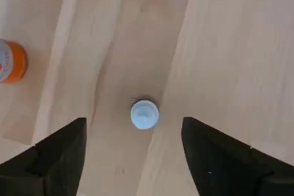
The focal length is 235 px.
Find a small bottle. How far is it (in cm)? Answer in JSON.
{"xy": [145, 114], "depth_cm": 15.6}
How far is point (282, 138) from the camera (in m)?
0.175
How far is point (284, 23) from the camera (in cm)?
17.2
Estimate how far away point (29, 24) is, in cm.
20.1
